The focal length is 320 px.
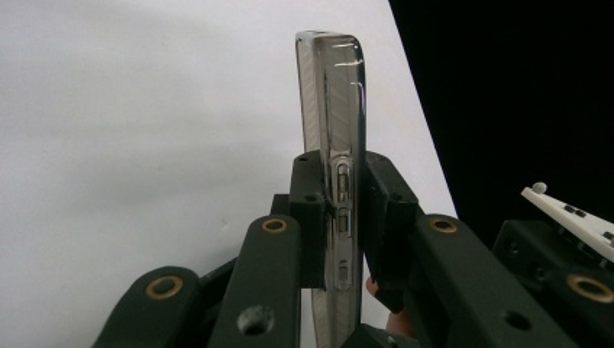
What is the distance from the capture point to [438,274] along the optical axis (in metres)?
0.058

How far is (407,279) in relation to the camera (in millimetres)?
81

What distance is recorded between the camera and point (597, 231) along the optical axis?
0.148m

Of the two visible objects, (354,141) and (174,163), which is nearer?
(354,141)

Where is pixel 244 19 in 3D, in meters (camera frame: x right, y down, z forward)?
(-0.051, -0.124, 0.250)

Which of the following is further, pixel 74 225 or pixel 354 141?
pixel 74 225

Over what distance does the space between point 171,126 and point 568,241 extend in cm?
21.9

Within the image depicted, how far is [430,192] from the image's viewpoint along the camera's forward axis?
44.2cm

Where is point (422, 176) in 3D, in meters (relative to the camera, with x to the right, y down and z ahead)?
(0.159, 0.003, 0.434)

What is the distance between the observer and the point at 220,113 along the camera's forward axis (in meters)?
0.212

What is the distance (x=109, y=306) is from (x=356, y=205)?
5.02 inches

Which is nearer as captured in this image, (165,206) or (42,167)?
(42,167)

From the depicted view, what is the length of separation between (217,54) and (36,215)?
14.6 centimetres

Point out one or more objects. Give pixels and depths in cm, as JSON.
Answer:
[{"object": "case", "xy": [333, 93], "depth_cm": 8.0}]

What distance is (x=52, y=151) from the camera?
0.460 feet

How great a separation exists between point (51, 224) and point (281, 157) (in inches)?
5.79

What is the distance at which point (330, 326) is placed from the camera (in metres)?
0.098

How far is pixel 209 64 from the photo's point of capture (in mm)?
215
